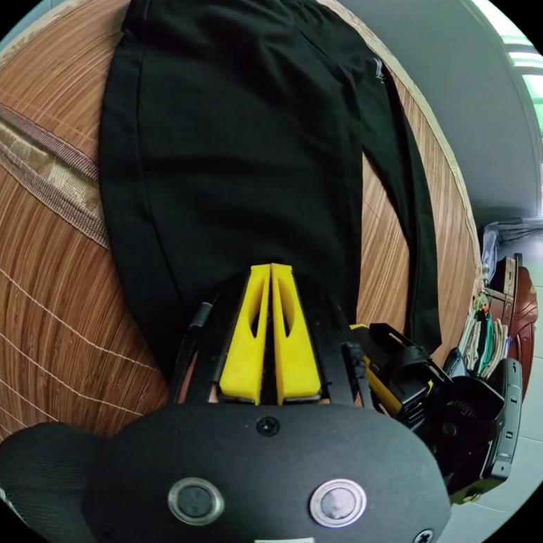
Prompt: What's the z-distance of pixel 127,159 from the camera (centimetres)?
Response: I'd estimate 11.0 cm.

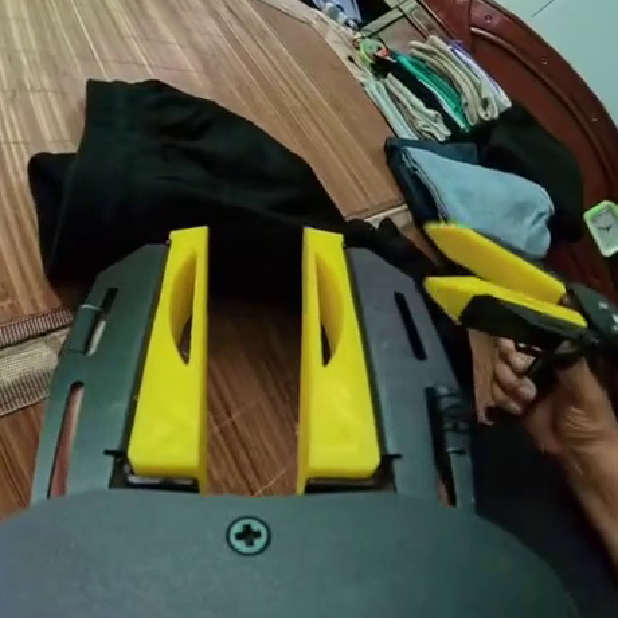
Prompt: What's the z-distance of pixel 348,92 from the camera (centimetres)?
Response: I'd estimate 86.7 cm.

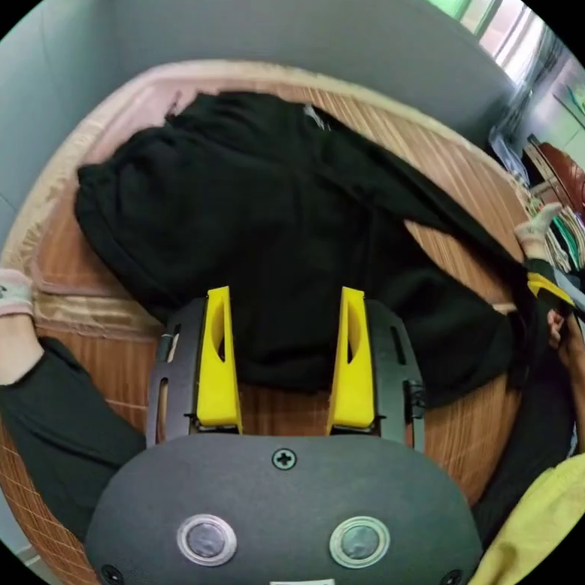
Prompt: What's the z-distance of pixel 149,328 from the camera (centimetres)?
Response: I'd estimate 20.1 cm.

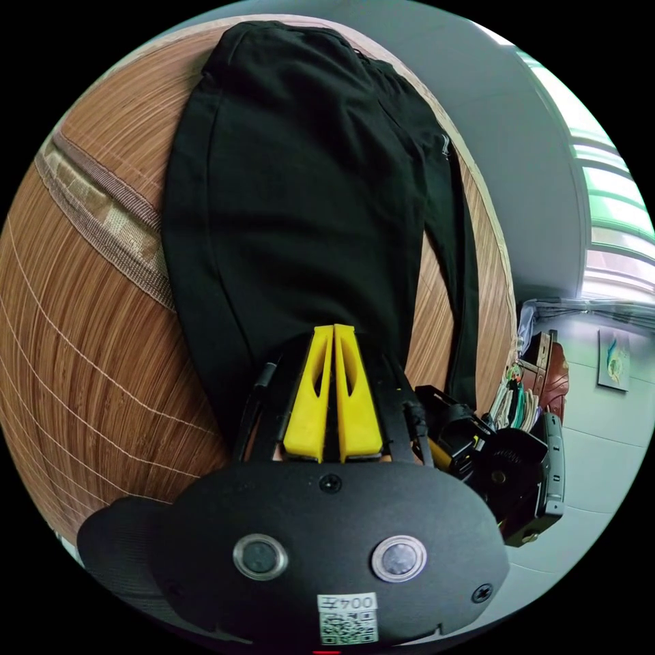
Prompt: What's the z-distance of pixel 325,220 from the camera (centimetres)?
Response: I'd estimate 14.9 cm.

